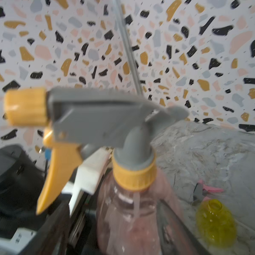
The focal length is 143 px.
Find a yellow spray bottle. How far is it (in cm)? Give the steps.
Pixel: (215, 223)
Edge pixels: (197, 229), (233, 219)
Apparent size = √((233 - 197)² + (229 - 219)²) = 37 px
True size ≈ 9.0 cm
Distance from the camera = focal length × true size / apparent size = 143 × 9.0 / 37 = 34.8 cm
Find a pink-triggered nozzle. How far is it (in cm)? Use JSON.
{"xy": [207, 189], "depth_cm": 46.3}
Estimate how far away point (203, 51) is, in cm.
56.0
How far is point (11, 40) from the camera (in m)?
0.511
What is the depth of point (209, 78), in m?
0.598
